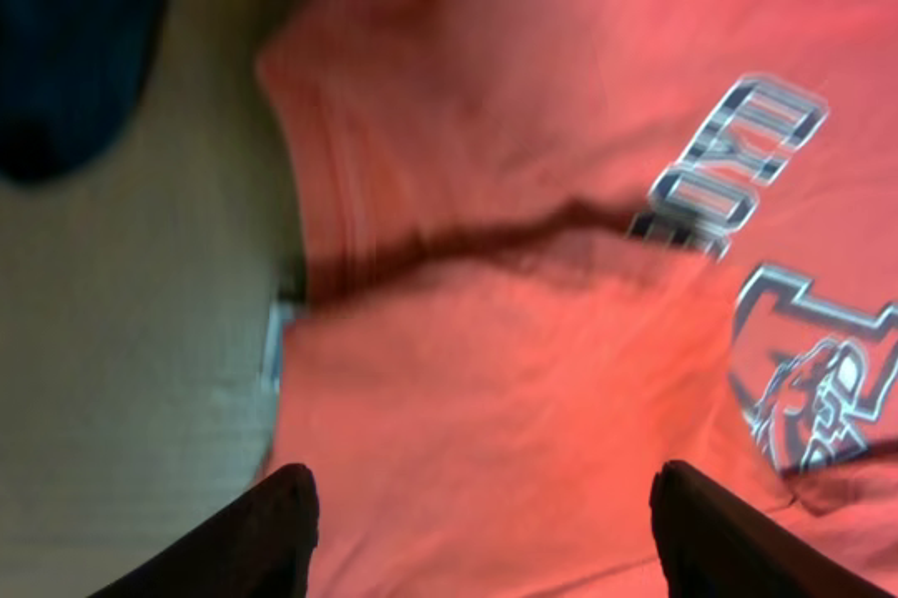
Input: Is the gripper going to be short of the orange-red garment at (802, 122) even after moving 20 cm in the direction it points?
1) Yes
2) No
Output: 2)
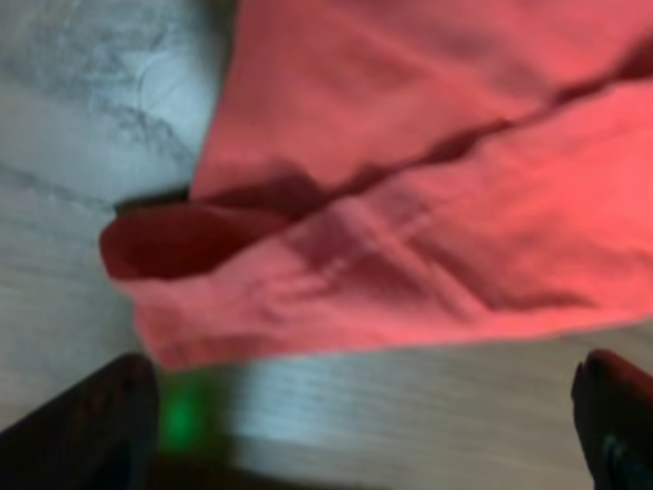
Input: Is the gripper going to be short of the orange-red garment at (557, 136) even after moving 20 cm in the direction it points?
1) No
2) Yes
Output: 1)
